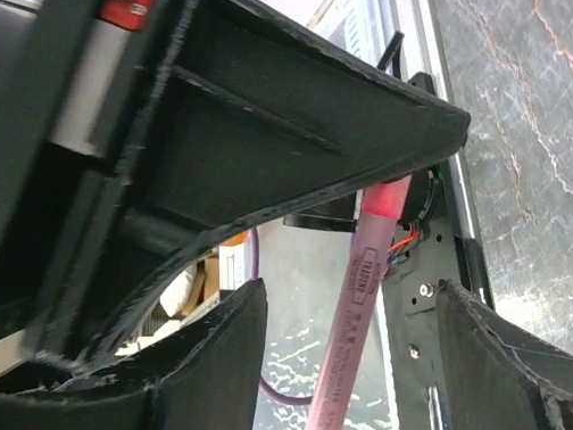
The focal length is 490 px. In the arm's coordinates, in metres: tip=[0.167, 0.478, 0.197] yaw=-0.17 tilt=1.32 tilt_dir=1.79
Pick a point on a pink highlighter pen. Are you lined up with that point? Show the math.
Pink highlighter pen: at (384, 198)
Where the gripper would land if it went straight down: (351, 288)
Error right in the image ≈ 0.013 m
Error up in the image ≈ 0.026 m
Image right, in the arm's axes = (cos(yaw), sin(yaw)) = (cos(-0.17), sin(-0.17)) = (0.986, -0.169)
Image up, in the arm's axes = (-sin(yaw), cos(yaw)) = (0.169, 0.986)
Move = error right × image right + error up × image up = 0.013 × (0.986, -0.169) + 0.026 × (0.169, 0.986) = (0.017, 0.023) m
New position = tip + move = (0.167, 0.478) + (0.017, 0.023) = (0.184, 0.501) m
Length of the move = √(0.017² + 0.023²) = 0.029 m
Lined up (within 0.02 m)? 0.029 ≥ 0.02, so no
